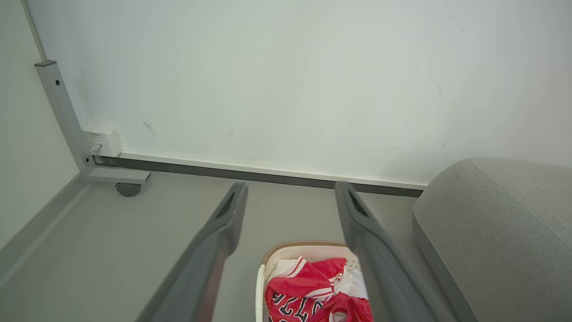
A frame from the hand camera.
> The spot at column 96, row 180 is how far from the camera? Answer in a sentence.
The distance from the camera to the spot at column 96, row 180 comes out to 63.5 cm.
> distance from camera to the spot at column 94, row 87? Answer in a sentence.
Seen from the camera, the spot at column 94, row 87 lies at a depth of 62.0 cm.
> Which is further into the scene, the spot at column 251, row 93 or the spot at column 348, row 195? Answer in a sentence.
Looking at the spot at column 251, row 93 and the spot at column 348, row 195, the one further back is the spot at column 251, row 93.
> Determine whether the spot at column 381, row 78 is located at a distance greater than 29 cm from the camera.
yes
